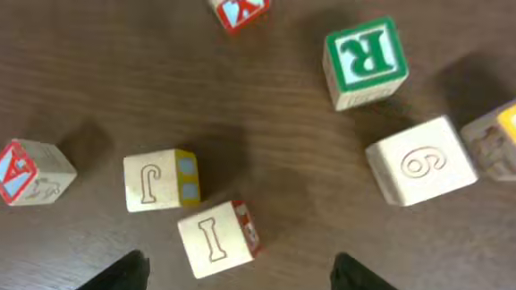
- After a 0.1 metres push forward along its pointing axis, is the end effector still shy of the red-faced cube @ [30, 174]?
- No.
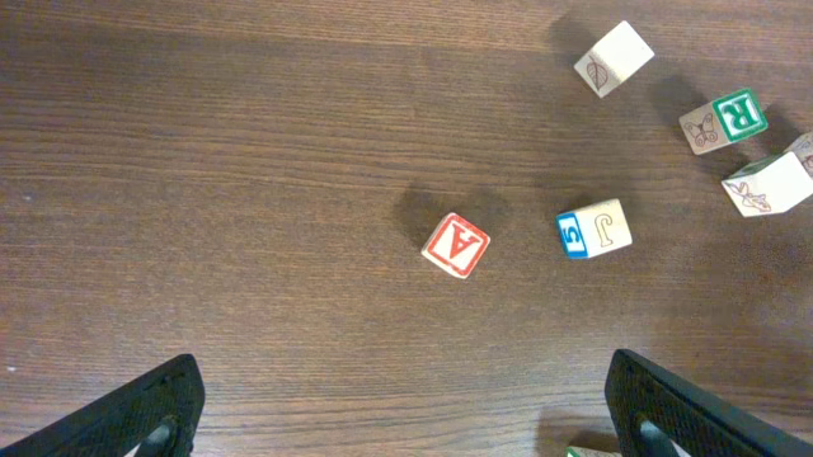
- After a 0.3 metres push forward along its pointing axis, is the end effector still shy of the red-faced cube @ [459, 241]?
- No.
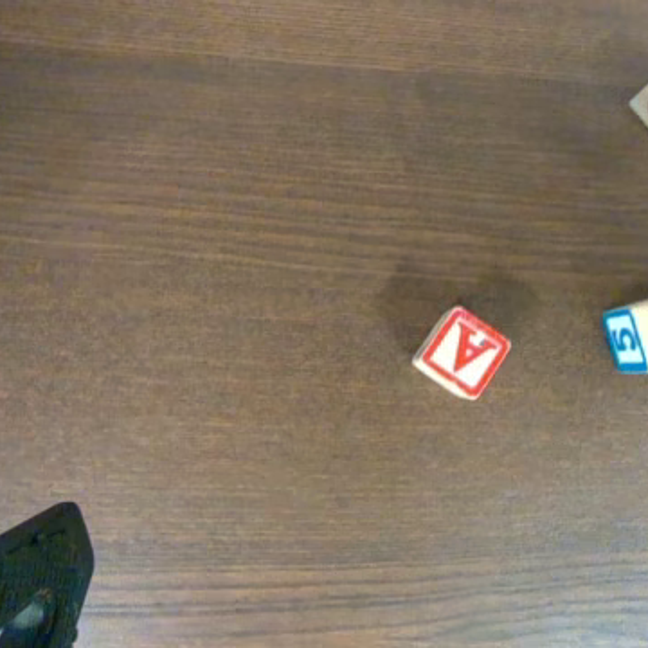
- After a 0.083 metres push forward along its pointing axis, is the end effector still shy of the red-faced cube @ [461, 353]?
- Yes.
